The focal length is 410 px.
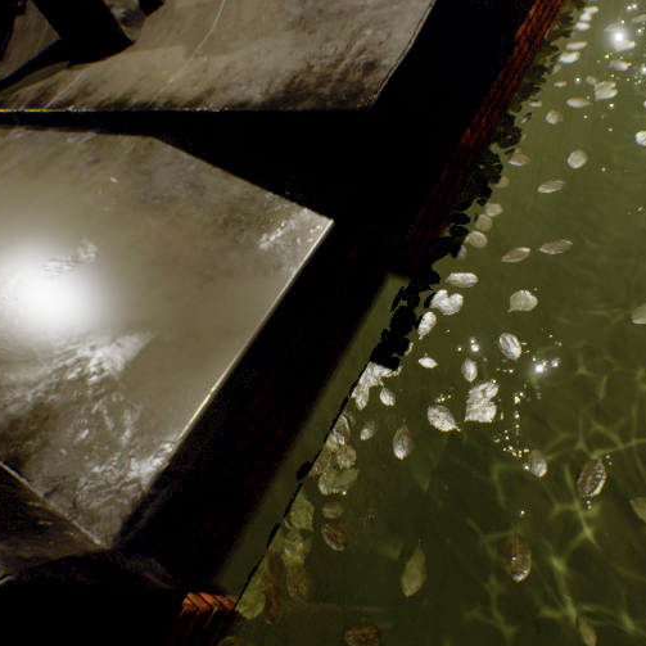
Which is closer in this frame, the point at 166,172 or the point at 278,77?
the point at 278,77

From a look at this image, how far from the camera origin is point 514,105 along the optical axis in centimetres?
295

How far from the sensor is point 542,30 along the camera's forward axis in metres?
3.19

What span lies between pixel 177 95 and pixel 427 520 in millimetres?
4437

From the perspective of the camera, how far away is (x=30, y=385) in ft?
5.66

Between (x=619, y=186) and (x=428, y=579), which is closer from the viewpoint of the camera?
(x=428, y=579)

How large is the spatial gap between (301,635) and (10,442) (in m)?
1.87

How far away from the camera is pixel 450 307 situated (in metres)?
2.20

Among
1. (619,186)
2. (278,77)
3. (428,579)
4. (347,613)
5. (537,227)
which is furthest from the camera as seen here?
(619,186)

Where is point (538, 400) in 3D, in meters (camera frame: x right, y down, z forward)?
(2.73, 0.97, 5.00)

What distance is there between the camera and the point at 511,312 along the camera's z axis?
5087 millimetres

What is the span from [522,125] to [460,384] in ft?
7.94

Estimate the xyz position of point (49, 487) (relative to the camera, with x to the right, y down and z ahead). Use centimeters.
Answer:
(-92, 56, 152)

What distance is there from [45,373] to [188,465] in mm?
713

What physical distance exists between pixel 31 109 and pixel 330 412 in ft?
10.1

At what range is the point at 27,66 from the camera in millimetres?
3852

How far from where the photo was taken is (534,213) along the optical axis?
4739 mm

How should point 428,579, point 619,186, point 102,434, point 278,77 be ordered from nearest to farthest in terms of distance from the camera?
point 102,434, point 278,77, point 428,579, point 619,186

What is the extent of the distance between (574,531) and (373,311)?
389 cm

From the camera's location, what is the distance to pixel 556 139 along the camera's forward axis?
470cm

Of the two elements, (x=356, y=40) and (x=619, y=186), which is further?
(x=619, y=186)

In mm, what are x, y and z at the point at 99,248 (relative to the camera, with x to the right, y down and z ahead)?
(-1043, -356, 2026)

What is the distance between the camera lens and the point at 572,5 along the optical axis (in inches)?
135
